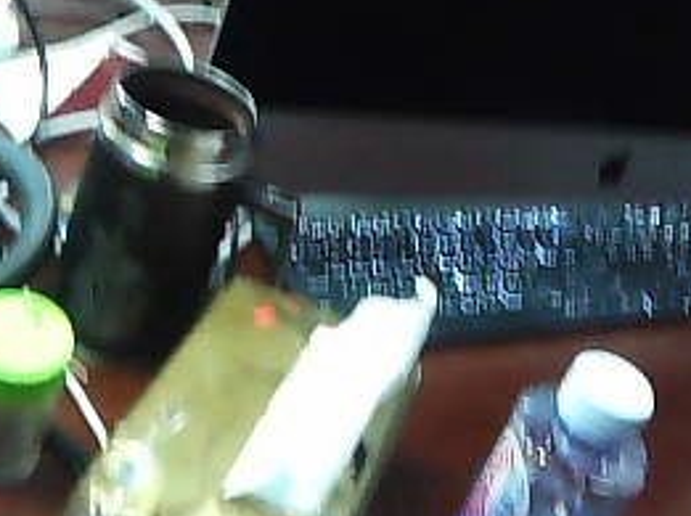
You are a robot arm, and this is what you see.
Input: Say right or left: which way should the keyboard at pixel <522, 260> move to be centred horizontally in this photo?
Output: left
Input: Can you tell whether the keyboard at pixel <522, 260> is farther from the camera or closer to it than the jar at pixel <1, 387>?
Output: farther
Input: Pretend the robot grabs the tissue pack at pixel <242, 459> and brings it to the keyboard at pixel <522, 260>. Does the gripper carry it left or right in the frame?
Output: right
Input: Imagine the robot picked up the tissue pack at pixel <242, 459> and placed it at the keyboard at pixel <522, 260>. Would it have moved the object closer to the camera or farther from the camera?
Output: farther
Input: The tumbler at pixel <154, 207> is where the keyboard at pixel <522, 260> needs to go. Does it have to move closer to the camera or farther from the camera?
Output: closer
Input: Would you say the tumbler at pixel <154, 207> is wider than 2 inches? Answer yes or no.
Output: yes
